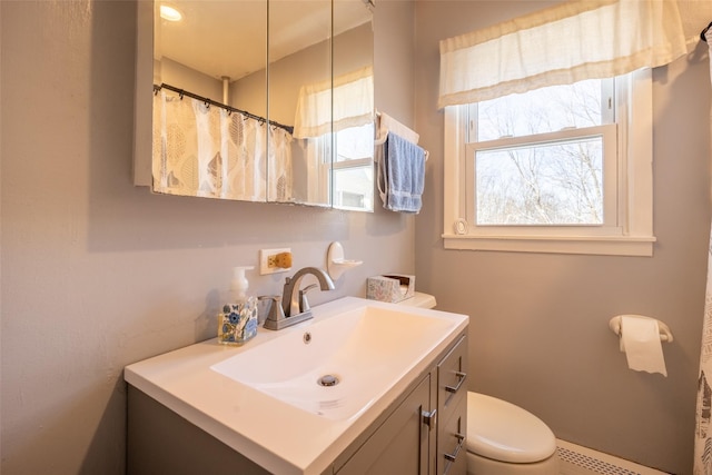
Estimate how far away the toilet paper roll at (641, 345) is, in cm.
122.5
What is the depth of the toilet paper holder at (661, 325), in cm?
127.1
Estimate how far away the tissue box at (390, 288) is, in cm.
142.7
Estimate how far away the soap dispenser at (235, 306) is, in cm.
76.8
